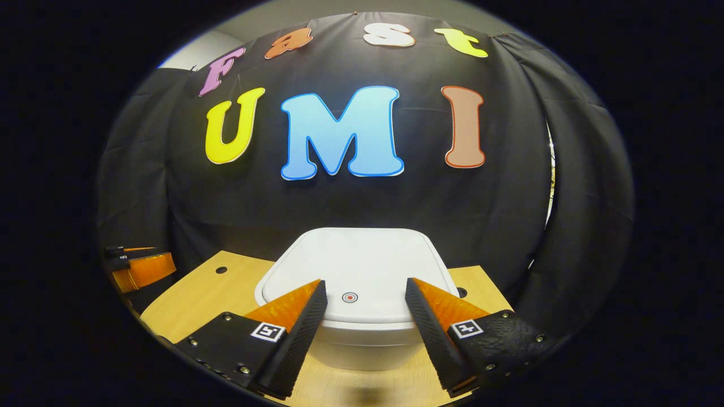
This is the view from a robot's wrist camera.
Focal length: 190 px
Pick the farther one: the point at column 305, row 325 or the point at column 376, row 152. point at column 376, row 152
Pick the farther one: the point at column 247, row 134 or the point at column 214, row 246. point at column 214, row 246
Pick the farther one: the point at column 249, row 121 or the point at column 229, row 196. point at column 229, row 196
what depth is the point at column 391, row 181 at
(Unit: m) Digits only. 0.468
